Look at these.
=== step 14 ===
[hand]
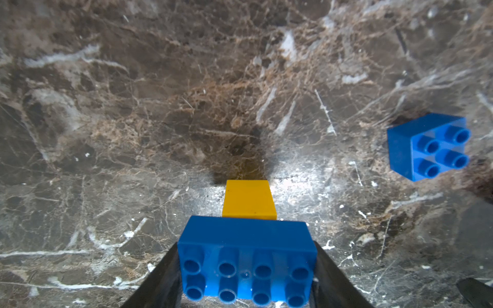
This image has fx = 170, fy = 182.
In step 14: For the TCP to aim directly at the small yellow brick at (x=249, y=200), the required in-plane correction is 3 mm to the right and 15 mm up.
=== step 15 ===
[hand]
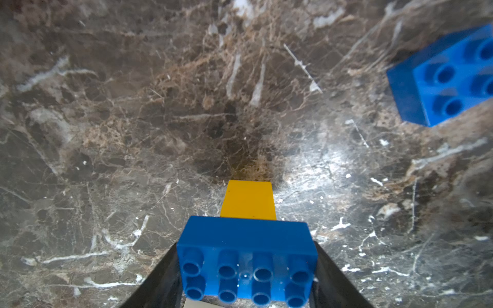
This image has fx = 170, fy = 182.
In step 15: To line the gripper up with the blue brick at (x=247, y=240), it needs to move 1 mm to the right.
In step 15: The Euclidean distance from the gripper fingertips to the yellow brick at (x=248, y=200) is 27 mm.
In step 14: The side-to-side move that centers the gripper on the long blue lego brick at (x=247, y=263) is 1 mm to the right.
